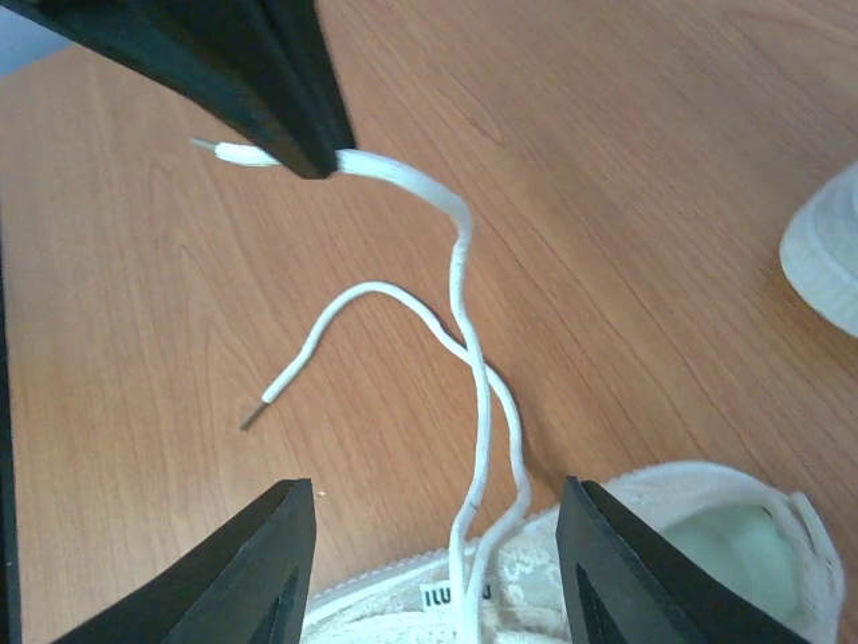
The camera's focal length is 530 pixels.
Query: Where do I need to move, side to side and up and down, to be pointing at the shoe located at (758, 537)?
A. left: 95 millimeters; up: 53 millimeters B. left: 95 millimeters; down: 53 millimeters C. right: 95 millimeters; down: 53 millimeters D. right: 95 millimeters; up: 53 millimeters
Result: C
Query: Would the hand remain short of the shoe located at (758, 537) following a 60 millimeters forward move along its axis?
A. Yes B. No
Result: B
